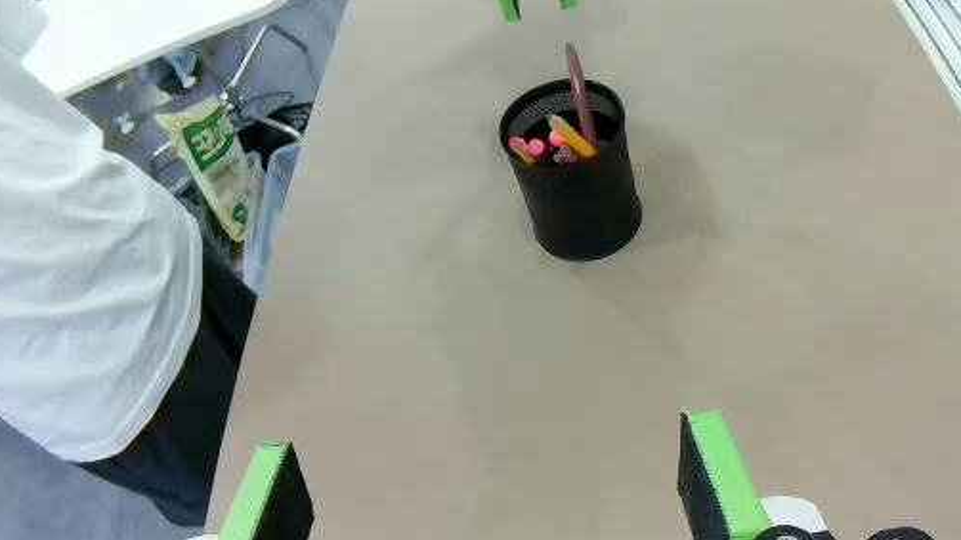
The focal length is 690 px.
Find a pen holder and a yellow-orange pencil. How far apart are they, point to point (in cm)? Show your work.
Pen holder: at (585, 210), depth ~ 44.6 cm
Yellow-orange pencil: at (560, 124), depth ~ 41.6 cm
Offset across the image ~ 5.4 cm
Depth offset = 44.6 - 41.6 = 3.0 cm
Straight-line distance = sqrt(offset across the image**2 + depth offset**2) = sqrt(5.4**2 + 3.0**2) = 6.2 cm
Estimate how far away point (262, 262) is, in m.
1.718
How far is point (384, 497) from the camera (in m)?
0.427
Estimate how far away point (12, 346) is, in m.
0.539
